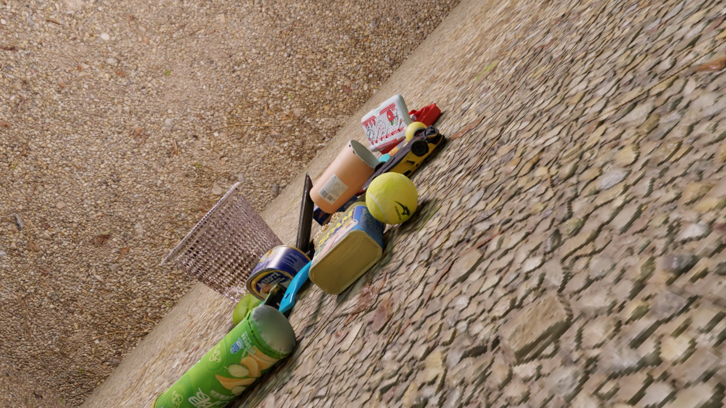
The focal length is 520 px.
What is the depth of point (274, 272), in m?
0.833
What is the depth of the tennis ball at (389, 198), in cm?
64.8
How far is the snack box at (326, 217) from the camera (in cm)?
102.2
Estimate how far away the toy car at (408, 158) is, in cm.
82.5
